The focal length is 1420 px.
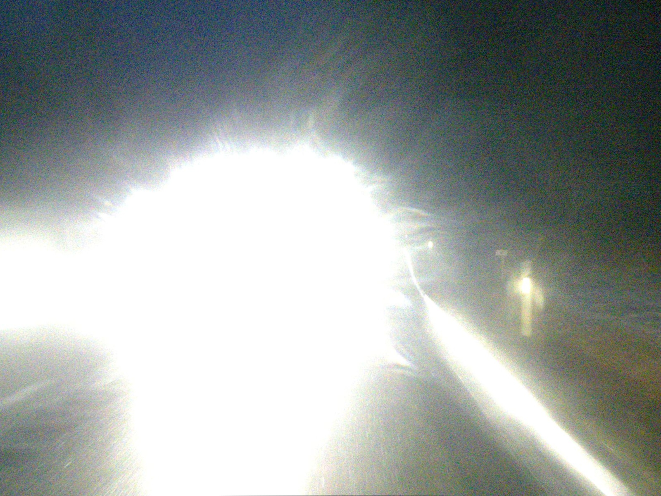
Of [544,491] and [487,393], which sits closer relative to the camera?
[544,491]

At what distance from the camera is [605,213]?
3435 cm

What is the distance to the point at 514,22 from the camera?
3570 cm

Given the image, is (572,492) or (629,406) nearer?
(572,492)

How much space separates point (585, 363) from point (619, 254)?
58.0 ft

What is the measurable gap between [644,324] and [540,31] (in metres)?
20.0

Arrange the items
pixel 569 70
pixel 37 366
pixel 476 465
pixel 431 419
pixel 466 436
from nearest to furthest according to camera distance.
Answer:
pixel 476 465 → pixel 466 436 → pixel 431 419 → pixel 37 366 → pixel 569 70

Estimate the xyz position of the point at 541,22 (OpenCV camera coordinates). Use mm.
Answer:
(5401, -5724, 36149)

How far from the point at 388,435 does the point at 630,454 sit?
2.13m

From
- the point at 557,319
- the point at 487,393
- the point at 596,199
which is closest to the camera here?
the point at 487,393

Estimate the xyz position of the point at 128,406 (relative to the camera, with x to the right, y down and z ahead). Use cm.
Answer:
(-169, 132, 1185)

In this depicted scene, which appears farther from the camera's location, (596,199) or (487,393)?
(596,199)

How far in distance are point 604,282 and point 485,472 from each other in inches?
773

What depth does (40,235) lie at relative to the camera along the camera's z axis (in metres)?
30.7

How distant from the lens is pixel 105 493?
803cm

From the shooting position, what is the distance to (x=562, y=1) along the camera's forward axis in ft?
109

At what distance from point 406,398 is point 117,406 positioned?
8.35 feet

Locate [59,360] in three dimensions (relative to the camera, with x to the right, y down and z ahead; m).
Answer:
(-3.00, 1.23, 15.66)

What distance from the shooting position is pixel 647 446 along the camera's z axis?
29.4 feet

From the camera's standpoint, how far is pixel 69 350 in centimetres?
1698

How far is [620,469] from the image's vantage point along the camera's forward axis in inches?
329

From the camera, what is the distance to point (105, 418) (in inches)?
428

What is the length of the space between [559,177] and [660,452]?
38079 millimetres
